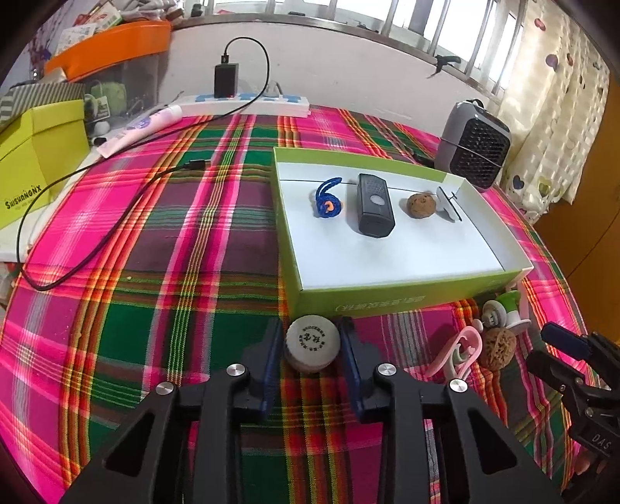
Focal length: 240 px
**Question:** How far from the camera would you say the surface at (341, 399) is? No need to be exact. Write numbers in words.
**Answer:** Eleven centimetres

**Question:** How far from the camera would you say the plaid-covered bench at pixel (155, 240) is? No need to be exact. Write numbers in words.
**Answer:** Fifteen centimetres

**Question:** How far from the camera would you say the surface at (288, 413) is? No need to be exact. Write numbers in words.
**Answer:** Ten centimetres

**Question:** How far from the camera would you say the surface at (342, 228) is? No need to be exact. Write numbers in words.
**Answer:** Nineteen centimetres

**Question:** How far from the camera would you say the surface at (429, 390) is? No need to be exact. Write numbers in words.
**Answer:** Seven centimetres

